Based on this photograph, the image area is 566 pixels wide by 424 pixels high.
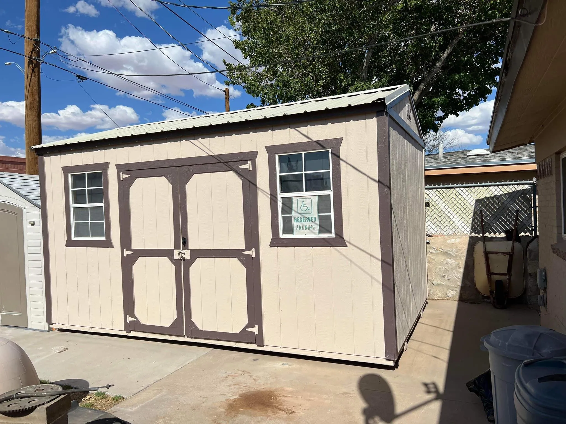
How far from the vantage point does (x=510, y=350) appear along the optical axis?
2.72 m

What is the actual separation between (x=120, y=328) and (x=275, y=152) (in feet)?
11.4

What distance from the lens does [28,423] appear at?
244 cm

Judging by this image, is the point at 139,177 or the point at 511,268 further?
the point at 511,268

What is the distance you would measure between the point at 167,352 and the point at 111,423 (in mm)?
2494

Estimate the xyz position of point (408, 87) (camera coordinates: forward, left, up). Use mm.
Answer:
(5590, -1734, 1715)

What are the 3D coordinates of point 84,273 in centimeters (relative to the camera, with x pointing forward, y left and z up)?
(616, 301, -93)

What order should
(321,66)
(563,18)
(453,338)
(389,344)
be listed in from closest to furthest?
1. (563,18)
2. (389,344)
3. (453,338)
4. (321,66)

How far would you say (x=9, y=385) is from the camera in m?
3.26

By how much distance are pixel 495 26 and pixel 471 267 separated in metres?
7.51

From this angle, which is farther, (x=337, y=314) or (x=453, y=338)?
(x=453, y=338)

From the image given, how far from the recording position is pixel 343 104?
4539 mm

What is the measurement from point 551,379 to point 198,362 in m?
3.83

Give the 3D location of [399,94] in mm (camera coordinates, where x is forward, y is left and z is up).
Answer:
(4984, -1431, 1448)

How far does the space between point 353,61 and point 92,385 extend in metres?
11.3

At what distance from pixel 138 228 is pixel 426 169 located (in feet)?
23.2

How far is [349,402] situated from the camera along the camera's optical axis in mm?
3719

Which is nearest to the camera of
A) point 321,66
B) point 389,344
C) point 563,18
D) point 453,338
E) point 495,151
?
point 563,18

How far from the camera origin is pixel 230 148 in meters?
5.19

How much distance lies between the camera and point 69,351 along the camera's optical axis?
17.9 ft

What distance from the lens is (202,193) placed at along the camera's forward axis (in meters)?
5.35

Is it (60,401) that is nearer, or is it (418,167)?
(60,401)

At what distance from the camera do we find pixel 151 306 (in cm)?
568
